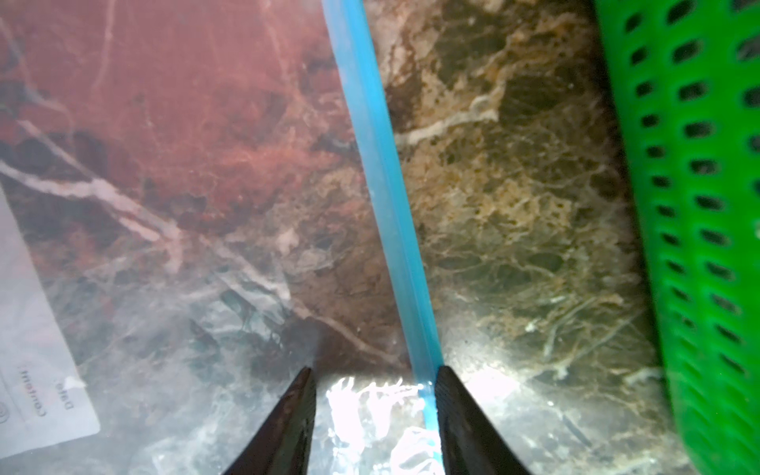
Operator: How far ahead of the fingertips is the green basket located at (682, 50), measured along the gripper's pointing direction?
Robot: 5 millimeters
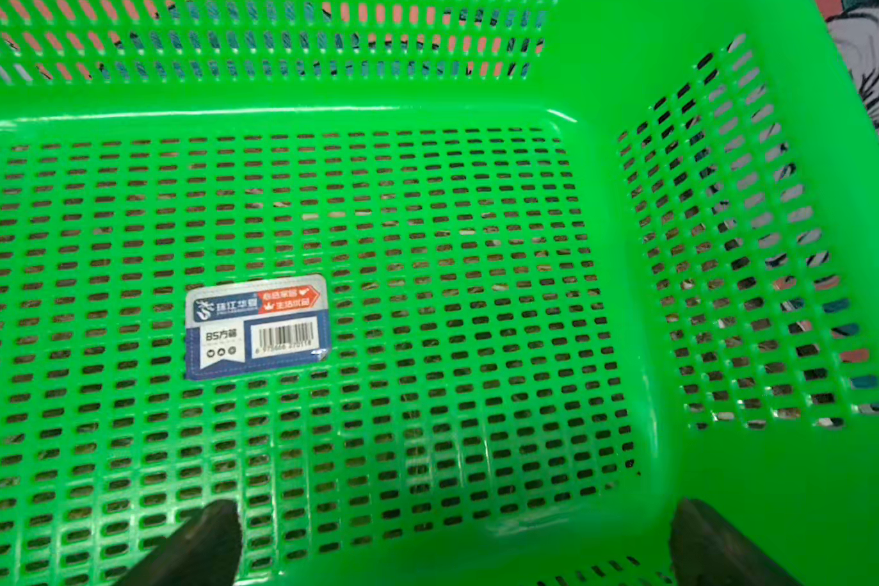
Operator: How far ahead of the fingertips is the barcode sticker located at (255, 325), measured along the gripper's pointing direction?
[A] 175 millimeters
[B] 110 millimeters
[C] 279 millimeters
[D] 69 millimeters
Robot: B
